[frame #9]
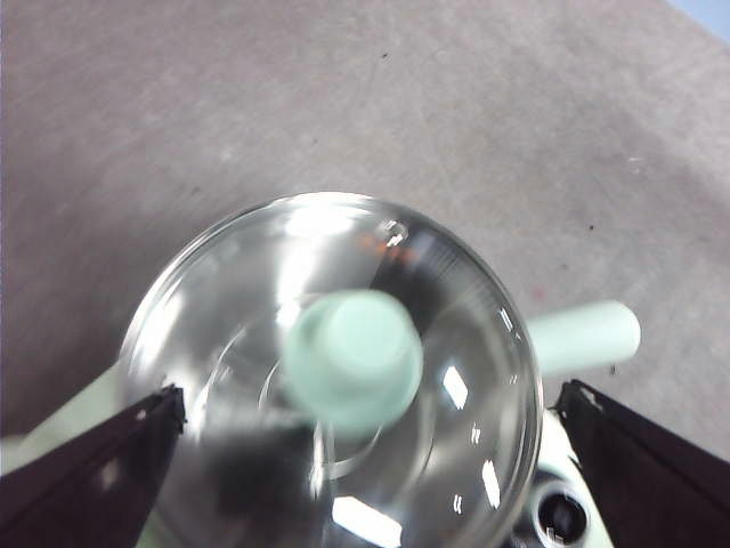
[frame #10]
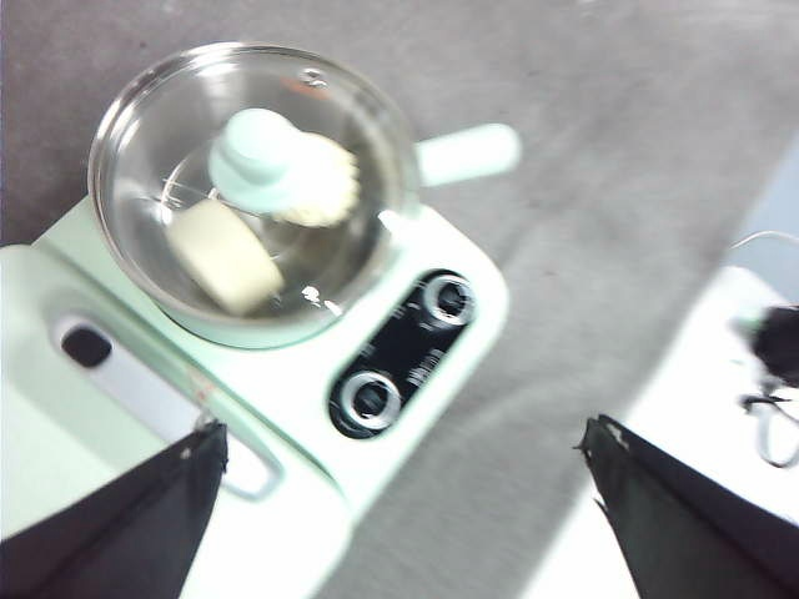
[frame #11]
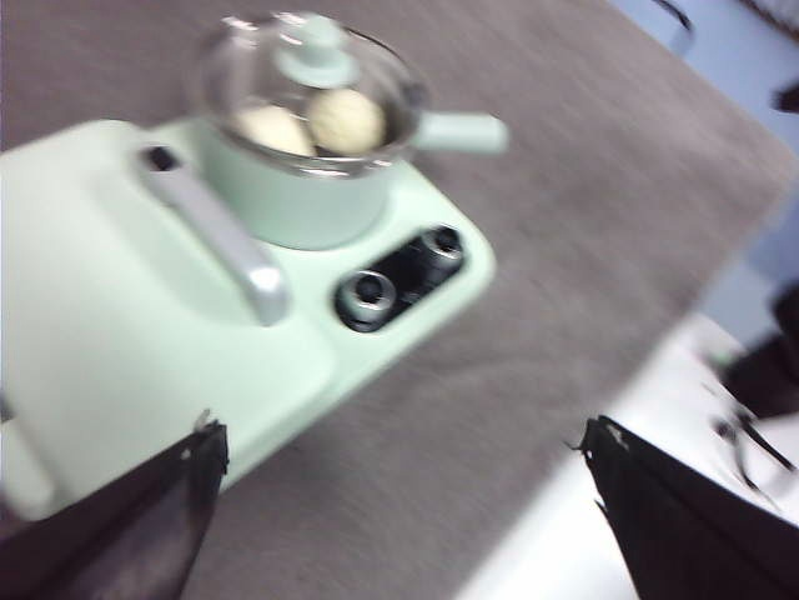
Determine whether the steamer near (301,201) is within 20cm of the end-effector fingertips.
no

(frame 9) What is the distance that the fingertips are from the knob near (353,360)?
3.5cm

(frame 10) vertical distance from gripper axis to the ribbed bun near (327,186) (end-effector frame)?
1.9cm up

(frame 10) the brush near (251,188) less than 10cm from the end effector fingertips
no

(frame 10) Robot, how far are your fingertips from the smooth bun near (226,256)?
19.9cm

